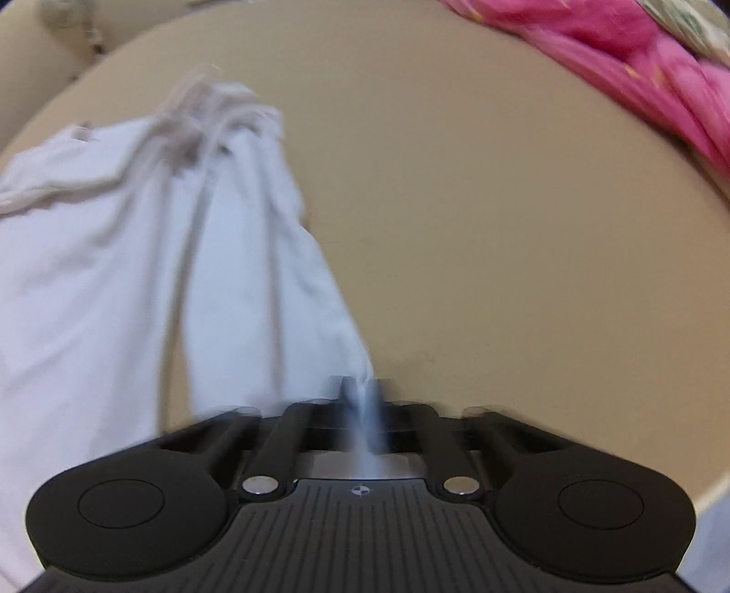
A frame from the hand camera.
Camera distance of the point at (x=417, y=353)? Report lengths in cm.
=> 18.0 cm
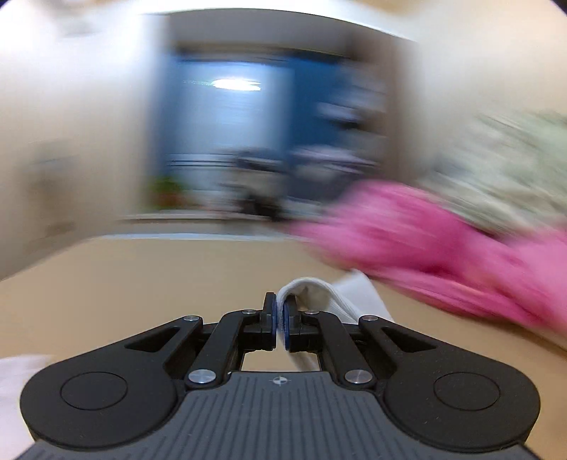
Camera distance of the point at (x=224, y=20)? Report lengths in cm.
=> 182.2 cm
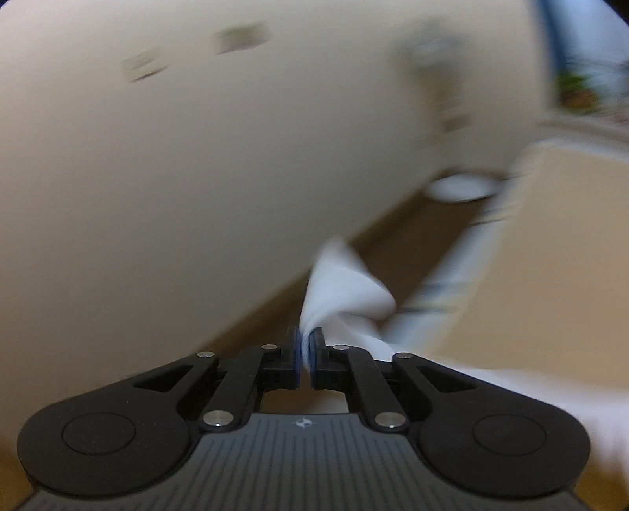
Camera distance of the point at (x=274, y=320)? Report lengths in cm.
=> 141.1 cm
